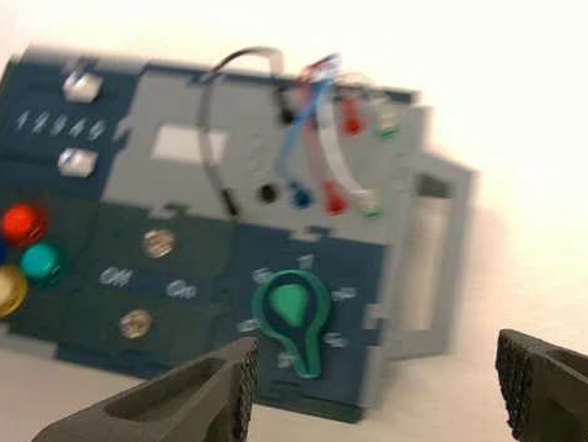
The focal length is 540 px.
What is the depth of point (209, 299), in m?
0.342
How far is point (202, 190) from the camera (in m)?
0.362
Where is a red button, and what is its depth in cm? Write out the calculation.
Pixel: (22, 227)
Opposite edges: (0, 224), (47, 224)
Span in the image = 47 - 0 = 47 px
Physical span ≈ 3.0 cm
Depth = focal length · physical span / span in the image = 540 · 3.0 / 47 = 34.5 cm
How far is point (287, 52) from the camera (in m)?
0.484
